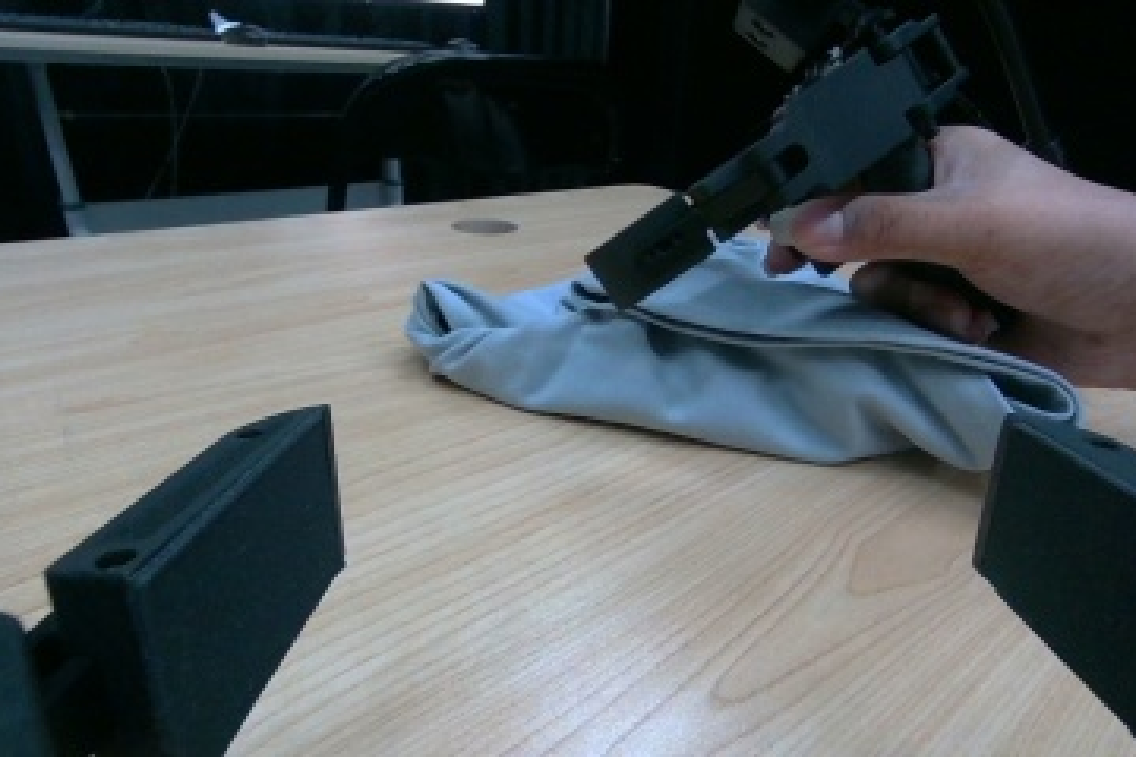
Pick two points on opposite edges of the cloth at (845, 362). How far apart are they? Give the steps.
Actual span ≈ 24.0 cm
Opposite edges: (422, 284), (1077, 405)
Span in the image = √((1077 - 422)² + (405 - 284)²) = 666 px
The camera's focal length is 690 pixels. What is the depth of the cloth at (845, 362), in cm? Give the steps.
Depth = focal length × actual span / span in the image = 690 × 24.0 / 666 = 24.9 cm
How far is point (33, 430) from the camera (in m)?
0.23
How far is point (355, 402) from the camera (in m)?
0.27
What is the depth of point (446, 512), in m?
0.21
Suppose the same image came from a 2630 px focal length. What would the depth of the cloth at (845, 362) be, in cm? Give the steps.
Depth = focal length × actual span / span in the image = 2630 × 24.0 / 666 = 94.8 cm
